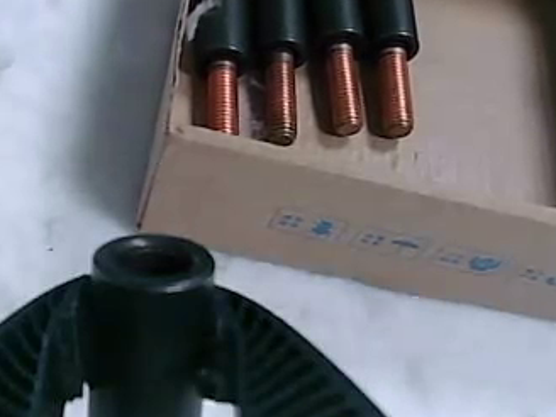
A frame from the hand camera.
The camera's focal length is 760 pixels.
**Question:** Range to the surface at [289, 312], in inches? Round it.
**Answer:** 8

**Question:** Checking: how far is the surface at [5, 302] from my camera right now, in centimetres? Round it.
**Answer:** 19

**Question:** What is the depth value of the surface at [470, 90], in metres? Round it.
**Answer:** 0.27

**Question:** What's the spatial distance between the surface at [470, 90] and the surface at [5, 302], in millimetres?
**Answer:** 171

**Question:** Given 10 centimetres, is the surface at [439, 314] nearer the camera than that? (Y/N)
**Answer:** N

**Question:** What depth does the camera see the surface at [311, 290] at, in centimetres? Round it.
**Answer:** 22

